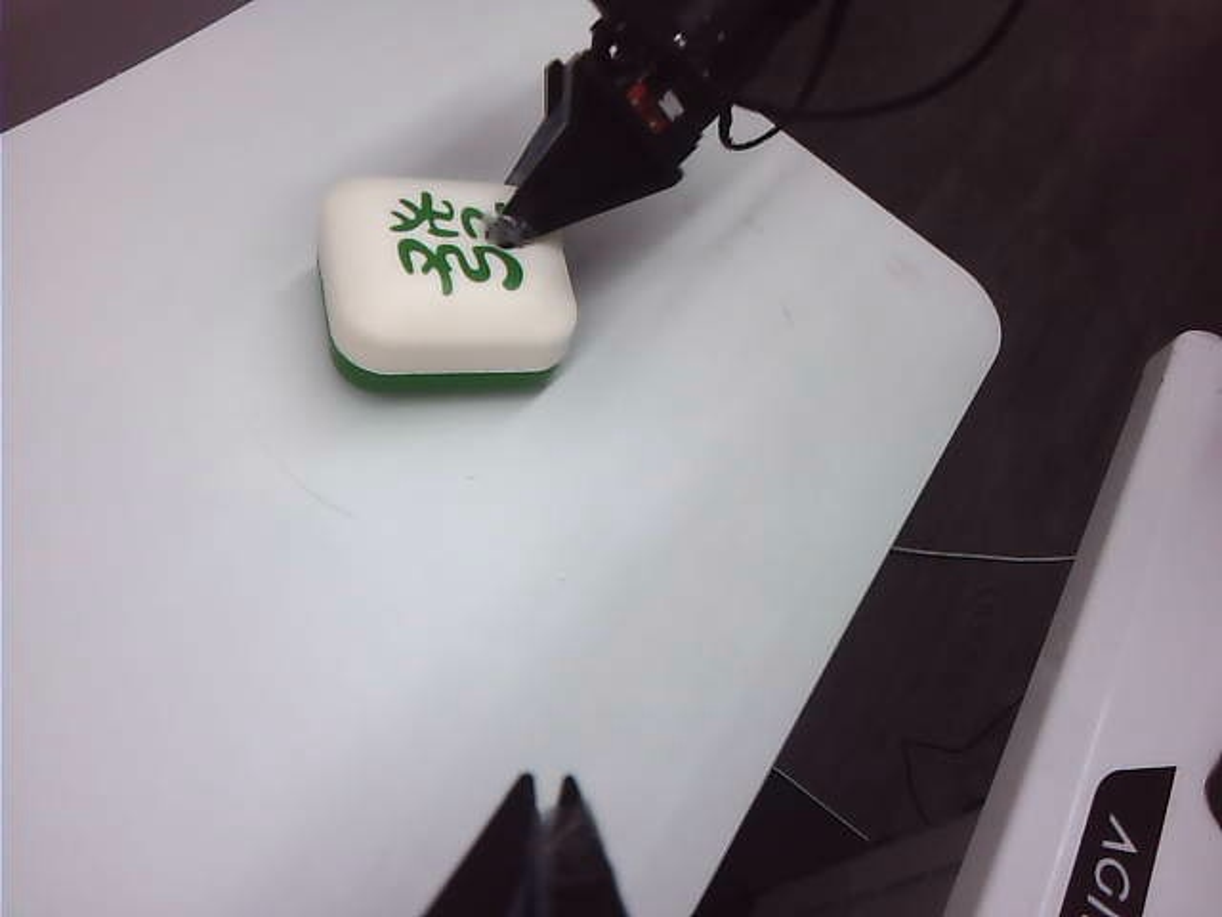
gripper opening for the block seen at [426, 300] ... 103 mm
